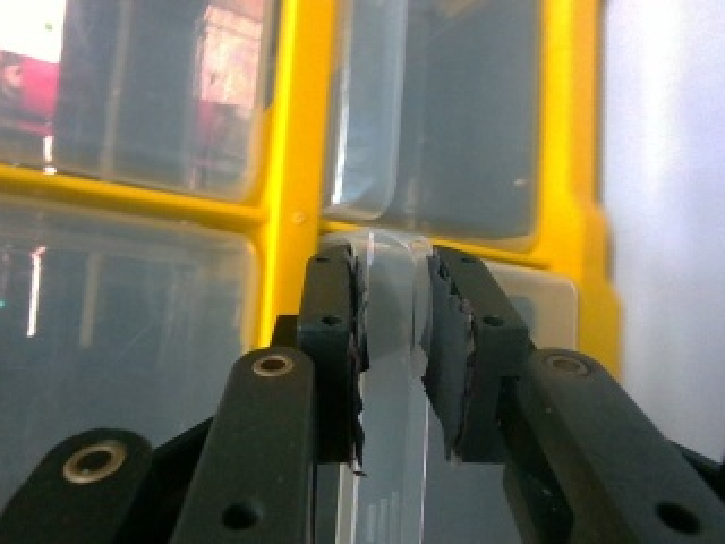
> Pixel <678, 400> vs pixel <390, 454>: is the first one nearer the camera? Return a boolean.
false
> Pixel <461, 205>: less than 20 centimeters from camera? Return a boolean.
true
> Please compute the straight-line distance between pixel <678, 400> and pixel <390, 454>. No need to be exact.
Approximately 10 centimeters.
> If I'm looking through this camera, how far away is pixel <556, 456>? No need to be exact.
Roughly 6 centimeters.
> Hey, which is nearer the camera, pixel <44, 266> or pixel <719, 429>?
pixel <44, 266>
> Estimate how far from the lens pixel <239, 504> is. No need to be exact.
Looks like 5 centimeters.
